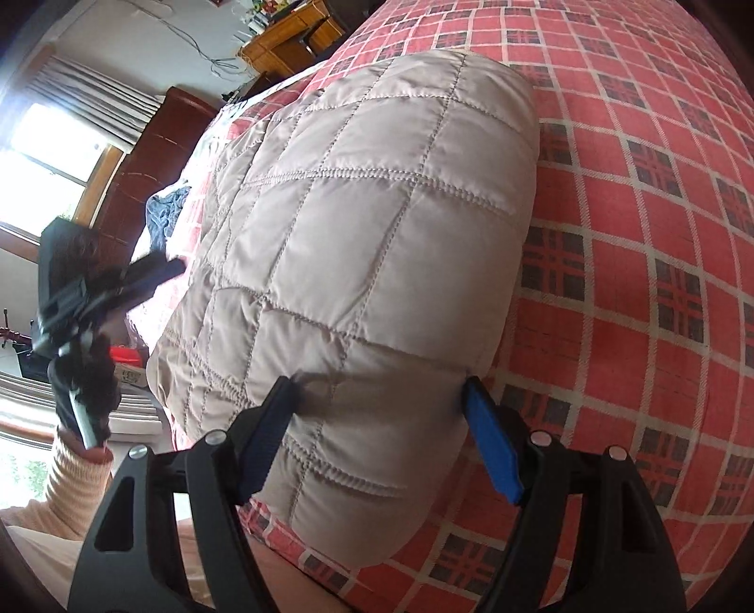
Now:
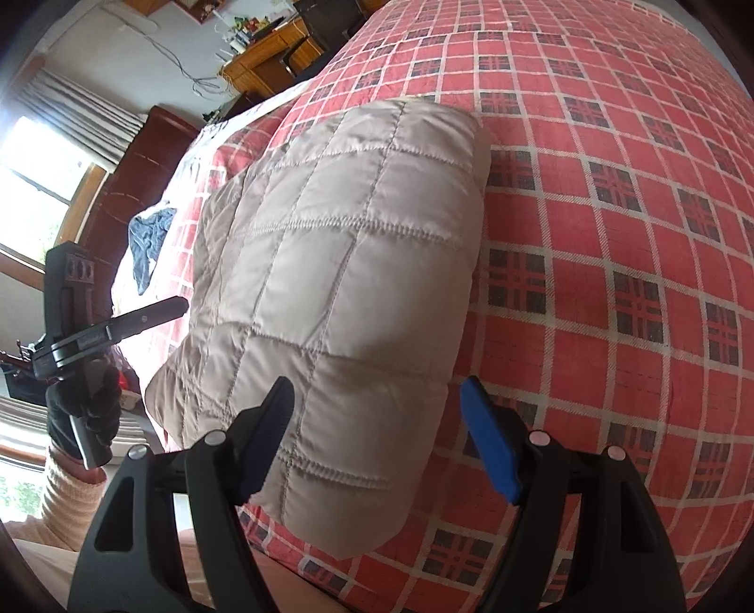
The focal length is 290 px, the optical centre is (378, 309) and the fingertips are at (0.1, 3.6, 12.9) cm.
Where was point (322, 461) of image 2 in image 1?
[344, 467]
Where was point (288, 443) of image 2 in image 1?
[307, 442]
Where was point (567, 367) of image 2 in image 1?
[604, 362]
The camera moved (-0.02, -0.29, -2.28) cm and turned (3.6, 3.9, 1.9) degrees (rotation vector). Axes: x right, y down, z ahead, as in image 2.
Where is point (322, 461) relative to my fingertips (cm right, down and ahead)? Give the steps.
In image 1: (344, 467)
Lens distortion: too large to triangulate
Estimated depth: about 12.8 cm
Right of the camera: about -2.8 cm
Down from the camera: about 7.6 cm
Offset = (right, down, depth) - fingertips = (-2.8, 7.6, 12.8) - (0.1, 3.6, 12.9) = (-2.9, 4.0, -0.1) cm
If I closed now, would that point be between the fingertips? no
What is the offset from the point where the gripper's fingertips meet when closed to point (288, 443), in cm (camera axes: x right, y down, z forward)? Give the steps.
In image 1: (307, 442)
Lens distortion: too large to triangulate
Estimated depth: about 13.3 cm
Right of the camera: about -4.6 cm
Down from the camera: about 6.9 cm
Offset = (right, down, depth) - fingertips = (-4.6, 6.9, 13.3) - (0.1, 3.6, 12.9) = (-4.7, 3.3, 0.4) cm
If I closed now, would that point be between the fingertips? no
